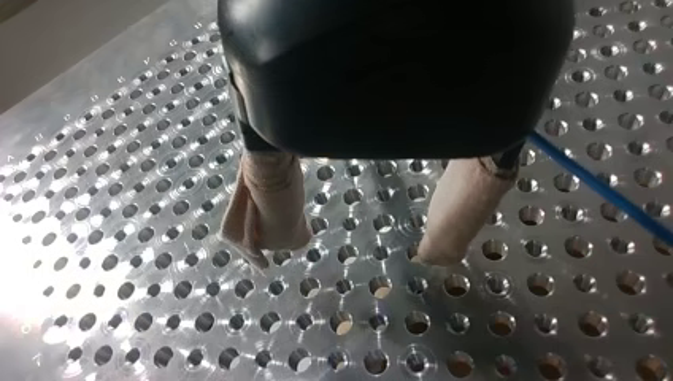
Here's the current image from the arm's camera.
For the log: distance between pixel x=251, y=278 and pixel x=418, y=261?
Options: 0.069 m | 0.130 m | 0.459 m | 0.244 m
0.069 m
how far is pixel x=164, y=362 from pixel x=343, y=164 in real life
Options: 0.112 m | 0.066 m
0.112 m
How far is it from pixel x=235, y=348 over to pixel x=118, y=43?
Options: 0.247 m | 0.058 m | 0.152 m | 0.094 m
0.247 m
Please report the distance between the lens and pixel x=164, y=362.
Options: 0.110 m | 0.064 m | 0.037 m | 0.190 m
0.190 m
